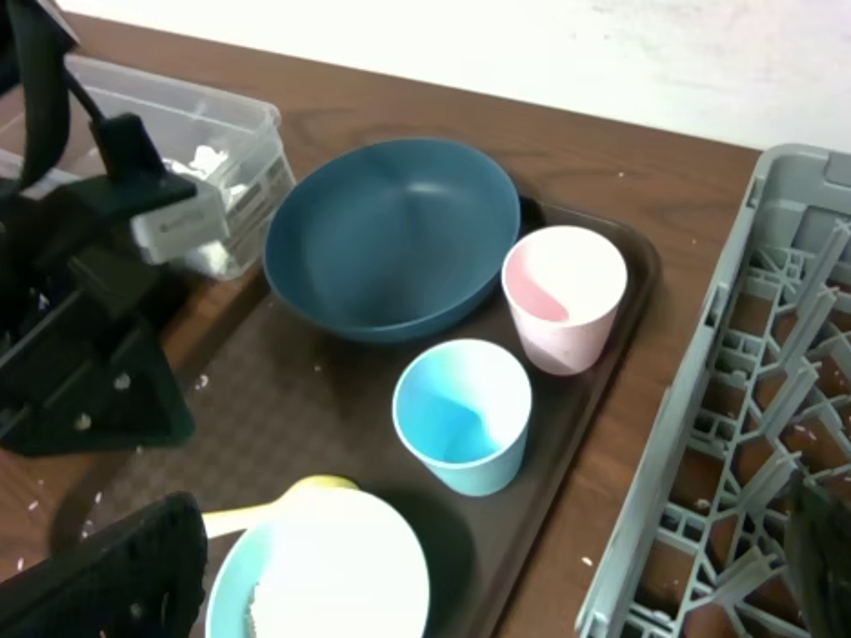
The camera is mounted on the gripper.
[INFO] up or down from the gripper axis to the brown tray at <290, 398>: Down
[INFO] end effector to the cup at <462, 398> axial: 24.3 centimeters
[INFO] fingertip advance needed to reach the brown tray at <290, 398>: 29.7 centimeters
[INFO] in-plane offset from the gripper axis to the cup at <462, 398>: Left: 1.4 centimeters; down: 12.3 centimeters
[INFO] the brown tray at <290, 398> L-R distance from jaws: Left: 14.4 centimeters
